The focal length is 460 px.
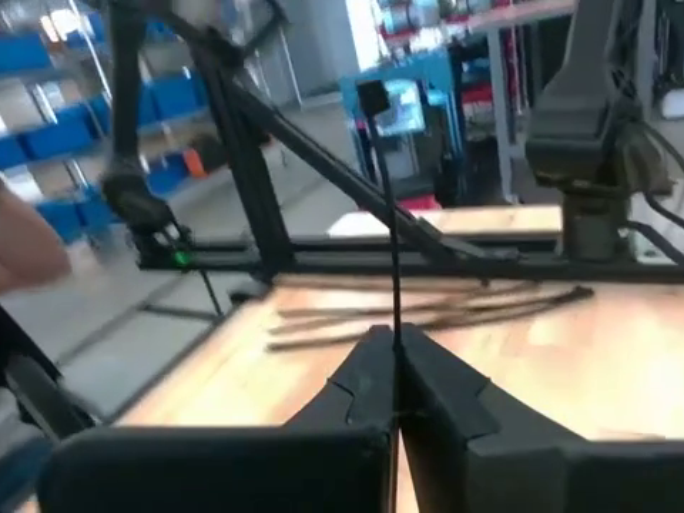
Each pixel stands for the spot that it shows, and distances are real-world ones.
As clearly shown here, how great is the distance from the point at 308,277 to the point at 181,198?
11.081ft

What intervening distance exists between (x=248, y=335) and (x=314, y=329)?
2.90 inches

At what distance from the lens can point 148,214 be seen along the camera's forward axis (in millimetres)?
677

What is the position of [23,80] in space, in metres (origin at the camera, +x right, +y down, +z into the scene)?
(-1.986, -1.097, 2.890)

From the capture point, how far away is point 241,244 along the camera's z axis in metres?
0.66

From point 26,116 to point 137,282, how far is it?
1384 millimetres

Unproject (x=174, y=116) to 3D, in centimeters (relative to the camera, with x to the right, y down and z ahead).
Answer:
(-129.4, -108.4, 358.8)

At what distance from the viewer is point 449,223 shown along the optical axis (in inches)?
23.16

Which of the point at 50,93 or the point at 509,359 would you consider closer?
the point at 509,359

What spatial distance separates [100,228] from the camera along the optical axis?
3.29 meters

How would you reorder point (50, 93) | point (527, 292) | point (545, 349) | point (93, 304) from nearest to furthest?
point (545, 349) < point (527, 292) < point (93, 304) < point (50, 93)

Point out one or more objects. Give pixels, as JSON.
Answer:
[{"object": "thin black plastic ziptie", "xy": [395, 271]}]

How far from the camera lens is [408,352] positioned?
3.40 inches

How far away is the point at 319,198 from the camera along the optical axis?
3.37m

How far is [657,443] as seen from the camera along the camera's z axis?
1.40 inches

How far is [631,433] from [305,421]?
0.29 m

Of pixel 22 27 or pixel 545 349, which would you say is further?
pixel 22 27

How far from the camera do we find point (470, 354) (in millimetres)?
369
